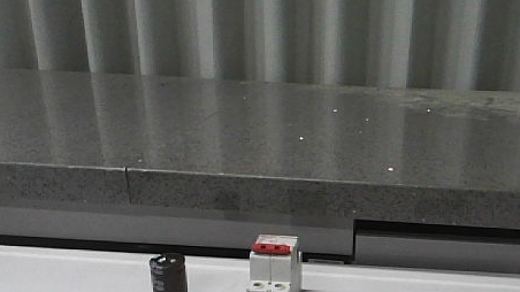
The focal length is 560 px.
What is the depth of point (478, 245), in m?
0.581
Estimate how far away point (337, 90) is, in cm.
101.5
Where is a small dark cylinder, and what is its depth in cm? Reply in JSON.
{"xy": [166, 267], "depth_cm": 48.6}
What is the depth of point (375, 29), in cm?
102.9
